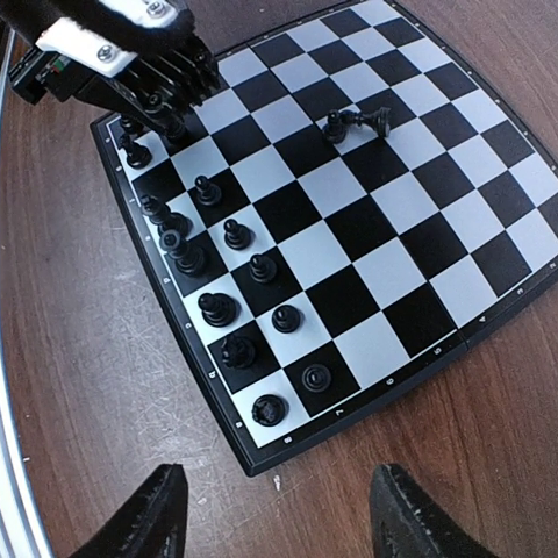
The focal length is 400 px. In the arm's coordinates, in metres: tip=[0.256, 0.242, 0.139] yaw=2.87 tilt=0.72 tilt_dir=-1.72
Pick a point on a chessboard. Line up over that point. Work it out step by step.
Chessboard: pixel (396, 247)
Going straight down, the gripper lands at: (300, 440)
Gap right in the picture ≈ 0.059 m
Gap up in the picture ≈ 0.106 m
Picture right, in the arm's axes = (cos(yaw), sin(yaw)) = (cos(2.87), sin(2.87)) = (-0.963, 0.268)
Picture up, in the arm's axes = (-sin(yaw), cos(yaw)) = (-0.268, -0.963)
Move = gap right · picture right + gap up · picture up = 0.059 · (-0.963, 0.268) + 0.106 · (-0.268, -0.963) = (-0.085, -0.086) m
New position = tip + move = (0.256, 0.242) + (-0.085, -0.086) = (0.171, 0.156) m
Length of the move = √((-0.085)² + (-0.086)²) = 0.121 m
Already lined up (within 0.02 m)? 0.121 ≥ 0.02, so no
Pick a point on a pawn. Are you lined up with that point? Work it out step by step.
Pawn: pixel (138, 154)
Going straight down, the gripper lands at: (300, 440)
Gap right in the picture ≈ -0.103 m
Gap up in the picture ≈ 0.180 m
Picture right, in the arm's axes = (cos(yaw), sin(yaw)) = (cos(2.87), sin(2.87)) = (-0.963, 0.268)
Picture up, in the arm's axes = (-sin(yaw), cos(yaw)) = (-0.268, -0.963)
Move = gap right · picture right + gap up · picture up = -0.103 · (-0.963, 0.268) + 0.180 · (-0.268, -0.963) = (0.051, -0.201) m
New position = tip + move = (0.256, 0.242) + (0.051, -0.201) = (0.307, 0.041) m
Length of the move = √(0.051² + (-0.201)²) = 0.207 m
Lined up (within 0.02 m)? 0.207 ≥ 0.02, so no
